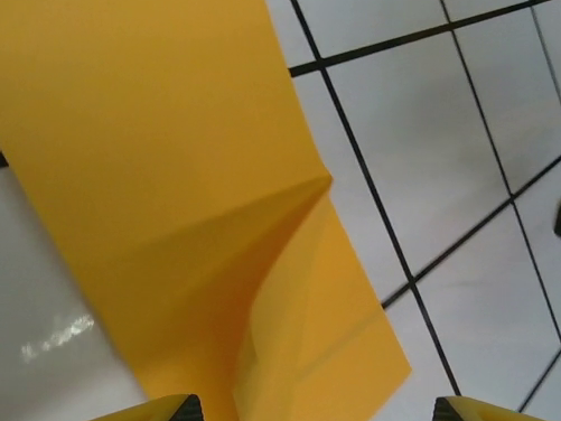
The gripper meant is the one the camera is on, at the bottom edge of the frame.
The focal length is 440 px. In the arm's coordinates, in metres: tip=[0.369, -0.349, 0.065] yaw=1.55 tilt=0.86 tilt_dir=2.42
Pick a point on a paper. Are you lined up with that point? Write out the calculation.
Paper: at (138, 103)
Where the gripper would land, going straight down: (209, 385)
Gap right in the picture ≈ -0.028 m
Gap up in the picture ≈ 0.084 m
Picture right, in the arm's axes = (cos(yaw), sin(yaw)) = (cos(1.55), sin(1.55)) = (0.021, 1.000)
Picture up, in the arm's axes = (-sin(yaw), cos(yaw)) = (-1.000, 0.021)
Move = gap right × picture right + gap up × picture up = -0.028 × (0.021, 1.000) + 0.084 × (-1.000, 0.021) = (-0.085, -0.026) m
Target = tip + move = (0.369, -0.349) + (-0.085, -0.026) = (0.284, -0.375) m
Distance to move = √((-0.085)² + (-0.026)²) = 0.089 m
Lined up (within 0.02 m)? 0.089 ≥ 0.02, so no
